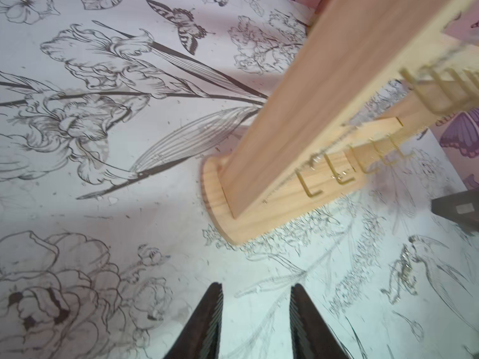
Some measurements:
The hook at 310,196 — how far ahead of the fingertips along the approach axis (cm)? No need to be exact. Estimated 15 cm.
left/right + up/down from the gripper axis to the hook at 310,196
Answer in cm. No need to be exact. Go 6 cm right and 5 cm down.
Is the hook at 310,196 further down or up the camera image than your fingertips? In the camera image, the hook at 310,196 appears further up.
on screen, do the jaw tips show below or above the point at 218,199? The jaw tips appear below the point at 218,199 in the shot.
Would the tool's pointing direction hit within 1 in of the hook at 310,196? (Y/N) N
